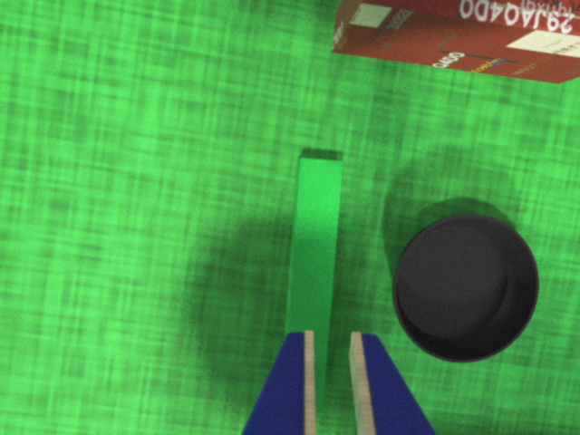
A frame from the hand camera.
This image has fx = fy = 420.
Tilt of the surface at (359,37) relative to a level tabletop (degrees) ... 90°
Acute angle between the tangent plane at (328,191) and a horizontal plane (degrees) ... 0°
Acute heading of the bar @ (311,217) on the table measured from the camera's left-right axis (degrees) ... 86°
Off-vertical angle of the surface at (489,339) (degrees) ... 22°
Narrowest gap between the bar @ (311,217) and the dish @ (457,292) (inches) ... 0.8 inches
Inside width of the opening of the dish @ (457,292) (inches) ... 2.0 inches
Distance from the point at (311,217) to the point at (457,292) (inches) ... 2.5 inches
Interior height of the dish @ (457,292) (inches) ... 0.4 inches
